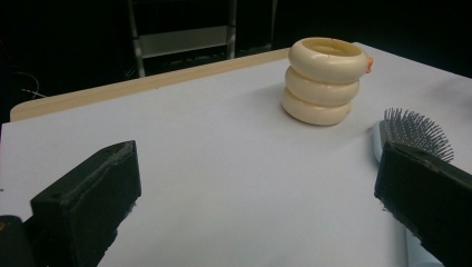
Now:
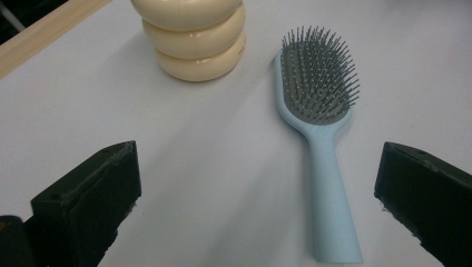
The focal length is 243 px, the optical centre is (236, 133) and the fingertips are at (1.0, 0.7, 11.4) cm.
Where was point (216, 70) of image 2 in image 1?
[326, 118]
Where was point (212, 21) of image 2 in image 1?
[342, 80]
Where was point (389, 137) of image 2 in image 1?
out of view
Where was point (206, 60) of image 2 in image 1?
[322, 108]
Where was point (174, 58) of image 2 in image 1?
[300, 100]
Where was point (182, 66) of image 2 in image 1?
[303, 107]
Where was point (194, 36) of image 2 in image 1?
[325, 87]
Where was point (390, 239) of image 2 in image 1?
out of view
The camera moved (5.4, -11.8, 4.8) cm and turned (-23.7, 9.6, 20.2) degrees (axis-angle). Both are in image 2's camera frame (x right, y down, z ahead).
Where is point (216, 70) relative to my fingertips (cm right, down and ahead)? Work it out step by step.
Same point in image 1: (326, 118)
Lens distortion: small
Without the rotation = (326, 118) rotated by (23.7, -9.6, -20.2) degrees = (261, -14)
Parallax in y = -14 - 70 = -84 px
Pixels from centre = -14 - 133 = -147 px
Depth = (focal length * move down - pixels from centre * move ahead) / parallax = (243 * (-11.8) - (-147) * 4.8) / (-84) = (-2867.4 - (-705.6)) / (-84) = -2161.8 / (-84) = 25.7 cm
Right of the camera = (x - centre x) * depth / focal length = (216 - 236) * 25.7 / 243 = -2.1 cm
Down from the camera = (y - centre y) * depth / focal length = (70 - 133) * 25.7 / 243 = -6.7 cm
From the fingertips = (right, down, depth) - fingertips = (-2.1, -6.7, 25.7) - (1.0, 0.7, 11.4) = (-3.1, -7.4, 14.3) cm
Between the fingers? no
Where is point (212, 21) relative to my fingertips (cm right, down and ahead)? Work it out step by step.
Same point in image 1: (342, 80)
Lens distortion: small
Without the rotation = (342, 80) rotated by (23.7, -9.6, -20.2) degrees = (267, -70)
Parallax in y = -70 - 21 = -91 px
Pixels from centre = -70 - 133 = -203 px
Depth = (focal length * move down - pixels from centre * move ahead) / parallax = (243 * (-11.8) - (-203) * 4.8) / (-91) = (-2867.4 - (-974.4)) / (-91) = -1893 / (-91) = 20.8 cm
Right of the camera = (x - centre x) * depth / focal length = (212 - 236) * 20.8 / 243 = -2.1 cm
Down from the camera = (y - centre y) * depth / focal length = (21 - 133) * 20.8 / 243 = -9.6 cm
From the fingertips = (right, down, depth) - fingertips = (-2.1, -9.6, 20.8) - (1.0, 0.7, 11.4) = (-3.1, -10.3, 9.4) cm
Between the fingers? no
